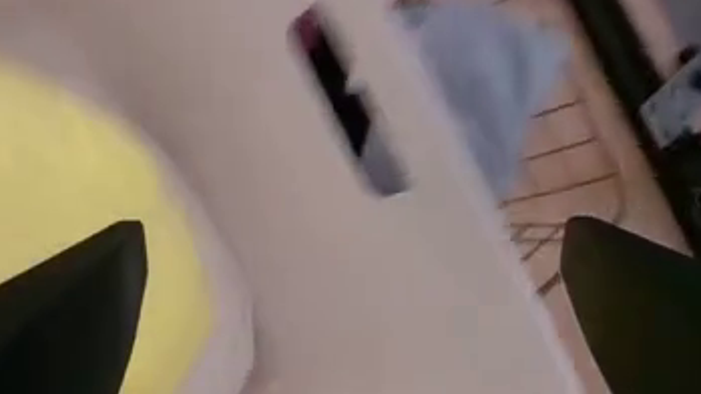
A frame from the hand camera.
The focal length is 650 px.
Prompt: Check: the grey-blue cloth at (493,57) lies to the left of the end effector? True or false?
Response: False.

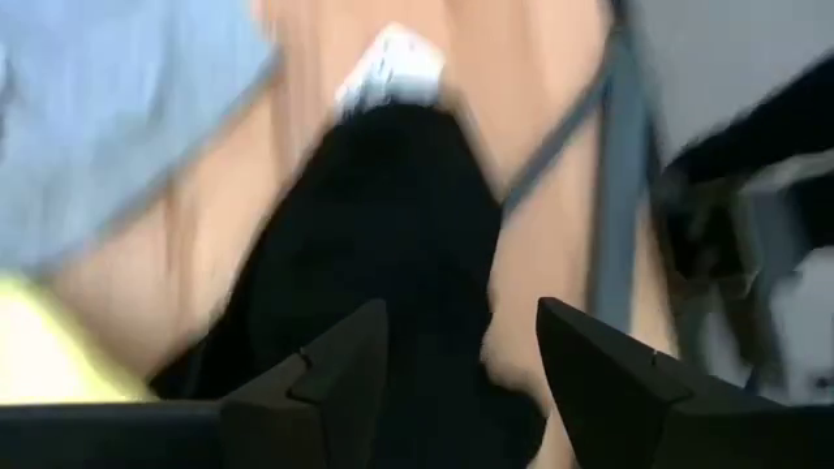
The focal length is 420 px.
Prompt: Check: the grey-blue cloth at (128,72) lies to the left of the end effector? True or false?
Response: True.

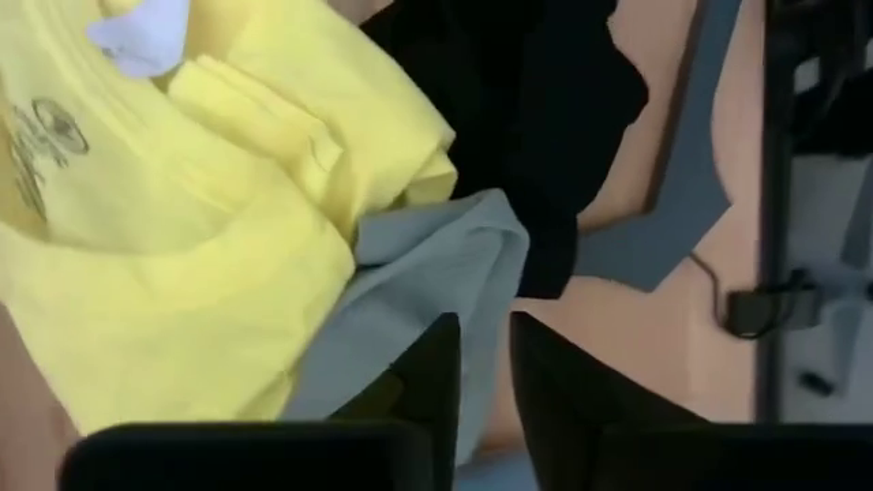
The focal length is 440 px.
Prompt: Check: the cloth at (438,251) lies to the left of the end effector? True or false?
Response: True.

